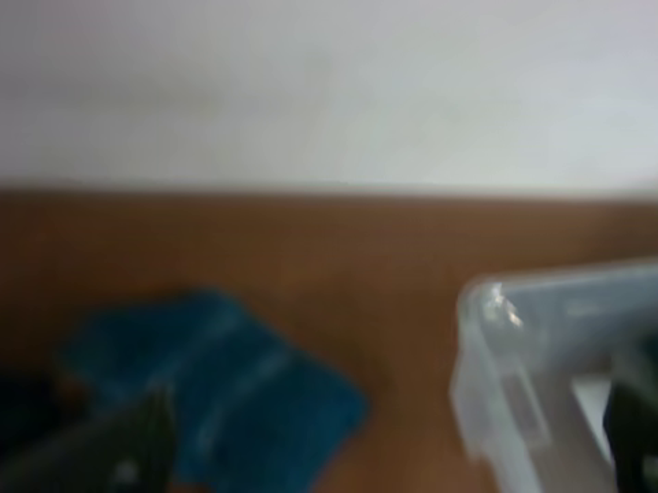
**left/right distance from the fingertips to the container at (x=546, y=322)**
12.7 cm to the right

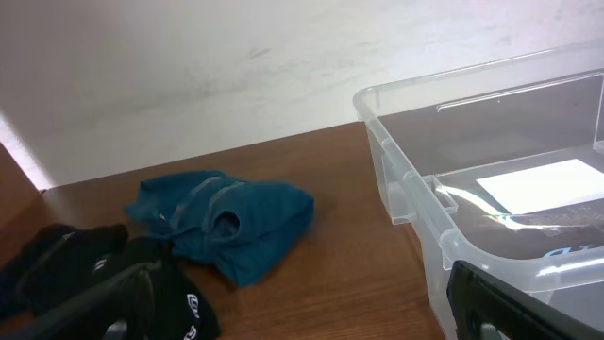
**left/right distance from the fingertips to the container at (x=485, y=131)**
22.9 cm to the right

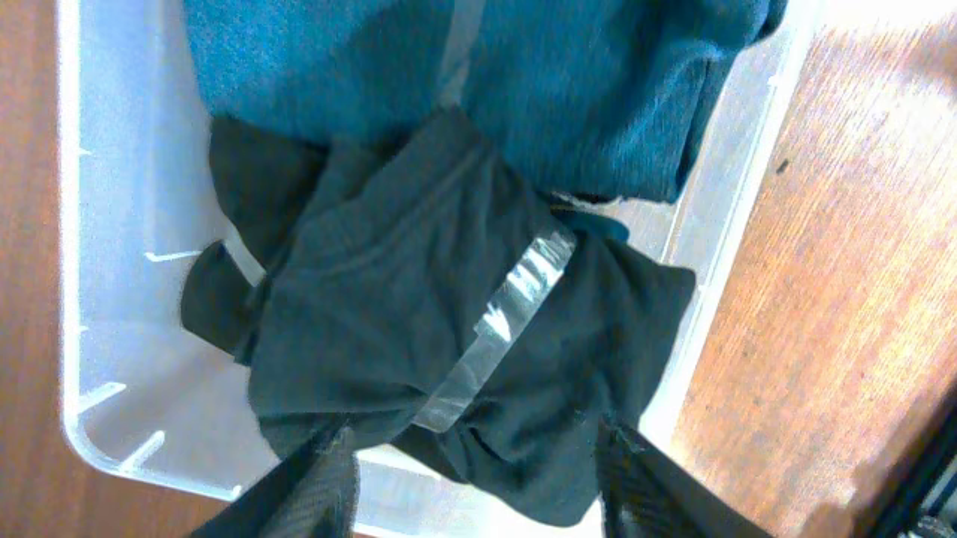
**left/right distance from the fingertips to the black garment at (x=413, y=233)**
2.5 cm to the left

